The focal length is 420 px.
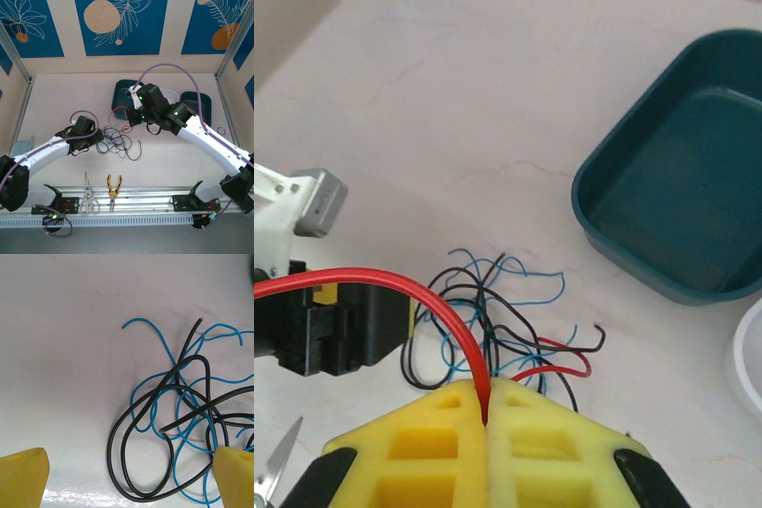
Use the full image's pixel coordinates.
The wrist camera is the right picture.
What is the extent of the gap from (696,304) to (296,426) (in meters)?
0.37

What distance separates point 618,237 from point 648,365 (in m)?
0.12

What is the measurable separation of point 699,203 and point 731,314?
10.4 cm

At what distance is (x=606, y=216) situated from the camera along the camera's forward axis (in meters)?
0.41

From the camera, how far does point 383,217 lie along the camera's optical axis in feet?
1.48

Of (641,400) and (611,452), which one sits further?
(641,400)

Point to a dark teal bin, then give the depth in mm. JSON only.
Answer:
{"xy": [704, 202], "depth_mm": 396}

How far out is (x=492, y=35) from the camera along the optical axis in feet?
1.72

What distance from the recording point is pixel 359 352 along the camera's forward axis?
0.846 ft

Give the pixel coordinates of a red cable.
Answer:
[354,275]

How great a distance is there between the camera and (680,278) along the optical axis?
1.225ft

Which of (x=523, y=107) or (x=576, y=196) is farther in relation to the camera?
(x=523, y=107)

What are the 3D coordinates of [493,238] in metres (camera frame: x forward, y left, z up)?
(0.421, 0.015, 0.016)

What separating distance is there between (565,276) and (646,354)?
0.316 feet

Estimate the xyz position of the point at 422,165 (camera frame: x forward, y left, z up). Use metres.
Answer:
(0.469, 0.098, 0.101)

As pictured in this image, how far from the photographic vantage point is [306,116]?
53.0 centimetres

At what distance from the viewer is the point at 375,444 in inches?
2.51

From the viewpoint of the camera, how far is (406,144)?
48.4 centimetres

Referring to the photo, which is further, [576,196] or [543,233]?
[543,233]
